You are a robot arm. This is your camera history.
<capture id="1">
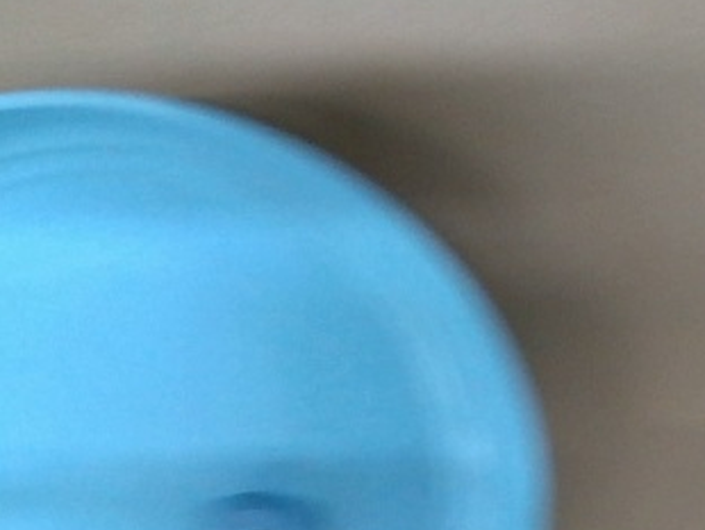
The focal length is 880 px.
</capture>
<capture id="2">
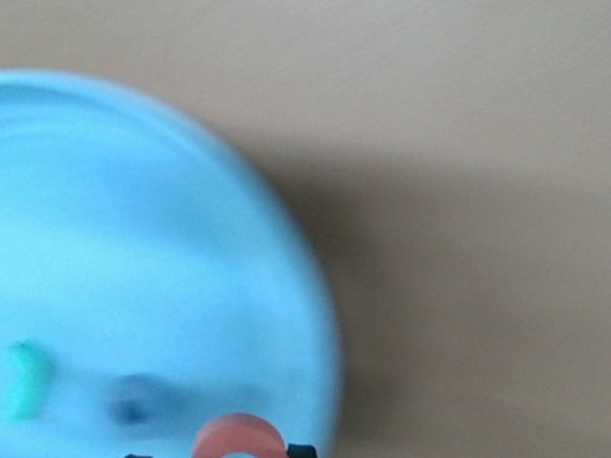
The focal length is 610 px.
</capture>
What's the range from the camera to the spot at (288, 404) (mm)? 207
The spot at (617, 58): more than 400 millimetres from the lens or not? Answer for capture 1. No.
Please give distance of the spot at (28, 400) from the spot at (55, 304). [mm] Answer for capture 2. 41
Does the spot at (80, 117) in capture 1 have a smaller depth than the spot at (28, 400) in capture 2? Yes.
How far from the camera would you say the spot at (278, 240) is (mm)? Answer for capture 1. 197
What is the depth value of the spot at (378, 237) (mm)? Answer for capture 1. 190
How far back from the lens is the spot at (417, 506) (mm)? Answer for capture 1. 216
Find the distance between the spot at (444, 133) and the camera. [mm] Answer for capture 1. 199
